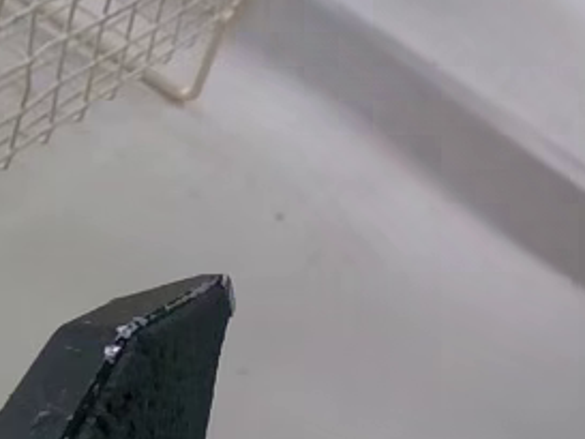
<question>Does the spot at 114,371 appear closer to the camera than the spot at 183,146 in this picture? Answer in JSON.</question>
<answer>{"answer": true}</answer>
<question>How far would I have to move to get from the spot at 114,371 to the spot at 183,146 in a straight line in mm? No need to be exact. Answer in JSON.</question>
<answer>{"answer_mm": 205}</answer>
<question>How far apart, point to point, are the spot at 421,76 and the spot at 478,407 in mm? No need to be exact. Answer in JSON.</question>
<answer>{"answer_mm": 173}</answer>
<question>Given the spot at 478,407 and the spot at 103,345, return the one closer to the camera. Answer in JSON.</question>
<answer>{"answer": "spot at 103,345"}</answer>
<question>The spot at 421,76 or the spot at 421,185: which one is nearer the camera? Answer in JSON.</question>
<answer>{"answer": "spot at 421,185"}</answer>
